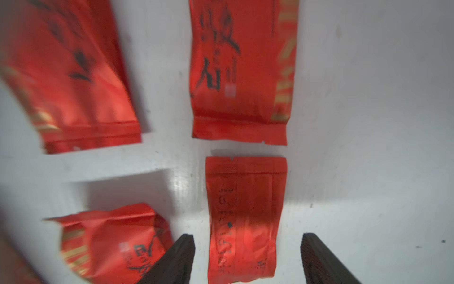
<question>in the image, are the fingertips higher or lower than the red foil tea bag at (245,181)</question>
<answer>lower</answer>
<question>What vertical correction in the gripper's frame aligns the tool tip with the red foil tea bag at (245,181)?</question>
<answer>up: 2.3 cm</answer>
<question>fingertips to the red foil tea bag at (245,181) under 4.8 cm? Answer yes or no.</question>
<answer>yes</answer>
